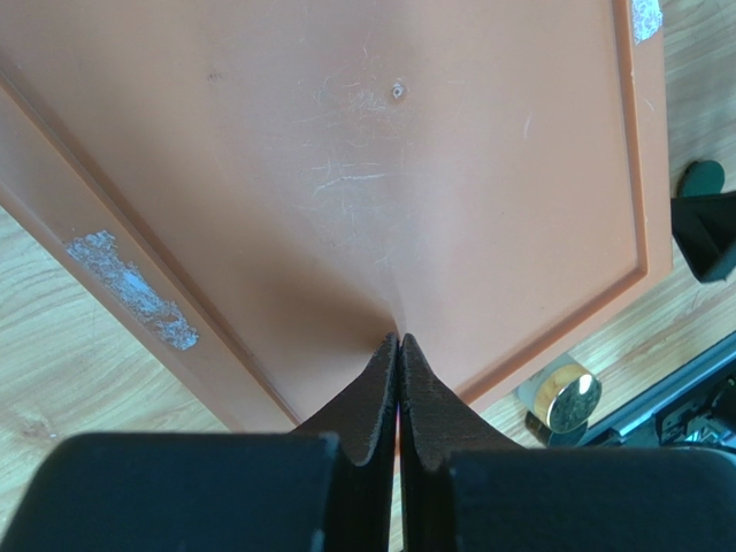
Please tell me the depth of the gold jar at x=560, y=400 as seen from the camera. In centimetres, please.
36.7 cm

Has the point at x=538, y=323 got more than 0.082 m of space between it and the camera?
Yes

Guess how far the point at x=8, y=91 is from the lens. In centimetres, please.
8.9 cm

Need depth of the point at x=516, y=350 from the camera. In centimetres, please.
17.3 cm

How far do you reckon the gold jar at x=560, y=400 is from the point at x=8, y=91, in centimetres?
37.0 cm

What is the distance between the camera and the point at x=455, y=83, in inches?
4.8 in

